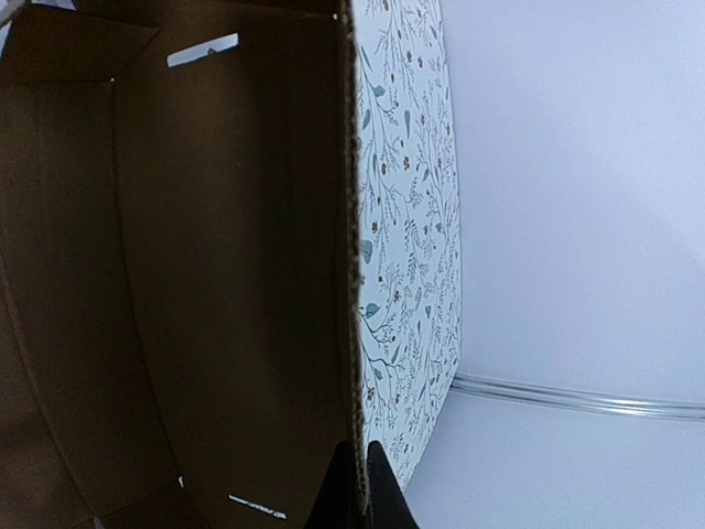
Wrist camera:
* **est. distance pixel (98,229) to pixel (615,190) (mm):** 645
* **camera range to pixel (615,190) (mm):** 493
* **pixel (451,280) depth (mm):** 615
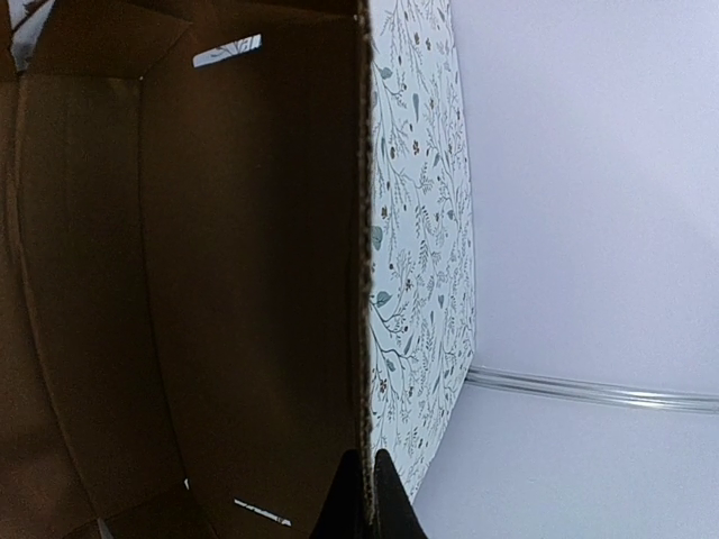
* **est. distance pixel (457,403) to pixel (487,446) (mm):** 127
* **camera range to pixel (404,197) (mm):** 366
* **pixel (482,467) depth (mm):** 607
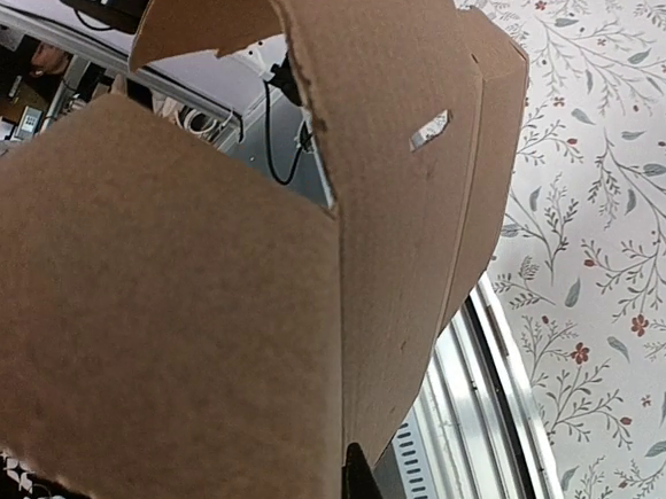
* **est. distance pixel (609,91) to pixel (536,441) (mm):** 374
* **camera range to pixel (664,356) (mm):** 251
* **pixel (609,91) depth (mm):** 331
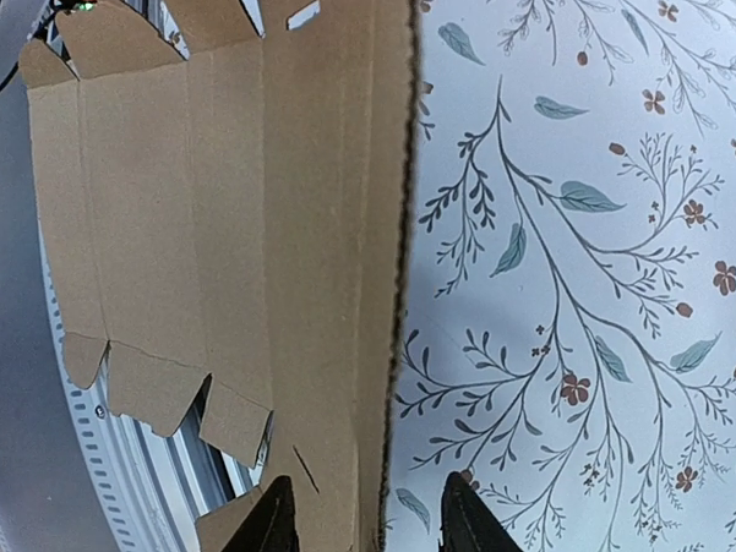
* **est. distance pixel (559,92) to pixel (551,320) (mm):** 110
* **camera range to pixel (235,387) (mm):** 213
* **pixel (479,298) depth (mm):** 188
